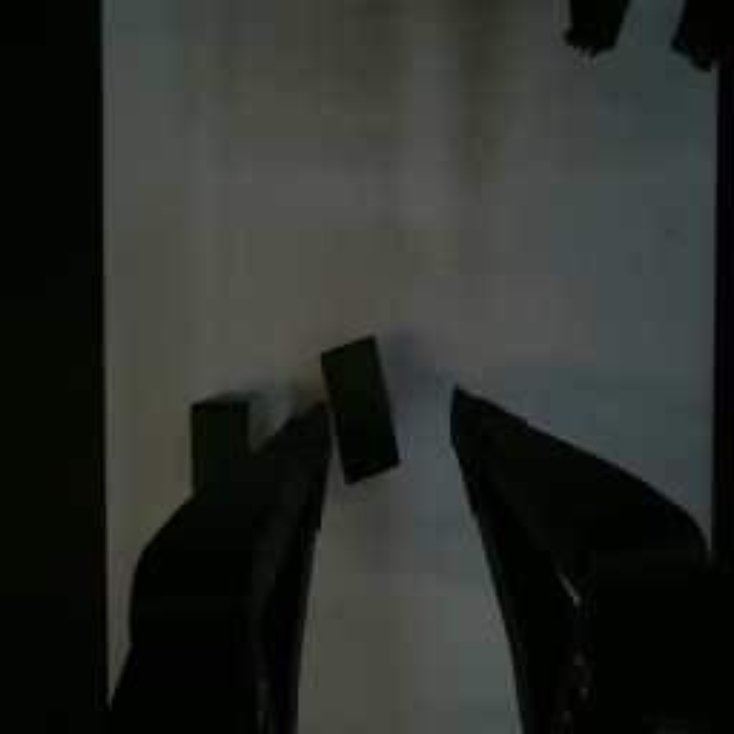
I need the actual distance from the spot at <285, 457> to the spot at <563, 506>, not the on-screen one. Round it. Approx. 0.06 m
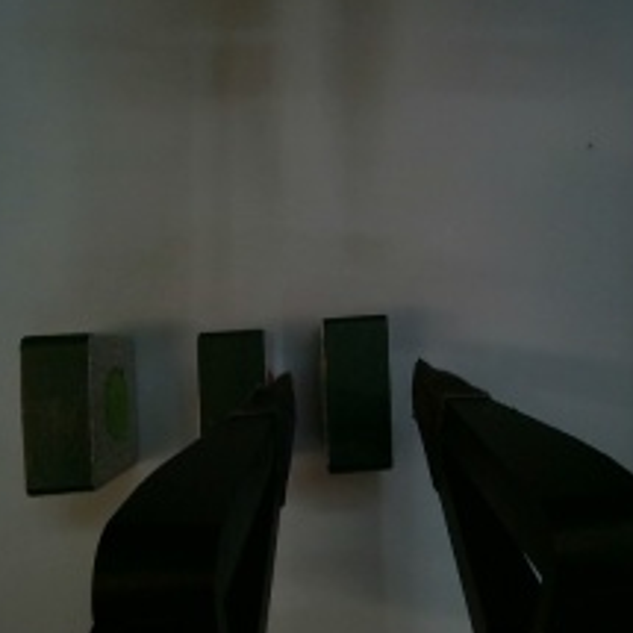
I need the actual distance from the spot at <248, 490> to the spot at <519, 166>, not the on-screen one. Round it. Approx. 0.15 m
